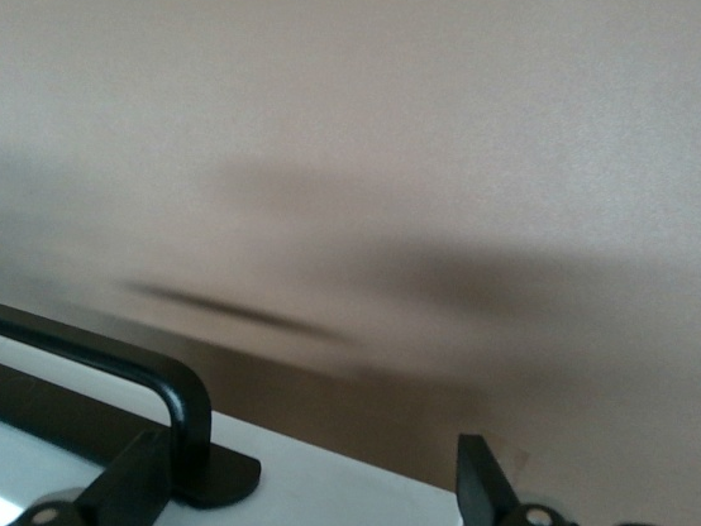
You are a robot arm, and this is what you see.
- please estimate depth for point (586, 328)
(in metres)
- approximately 0.249 metres
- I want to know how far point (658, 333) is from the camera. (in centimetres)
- approximately 23.7 centimetres
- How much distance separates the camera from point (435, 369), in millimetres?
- approximately 281 millimetres
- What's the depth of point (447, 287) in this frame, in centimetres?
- approximately 27.4 centimetres
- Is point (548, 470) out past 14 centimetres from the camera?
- yep
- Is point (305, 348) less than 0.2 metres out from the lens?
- nope
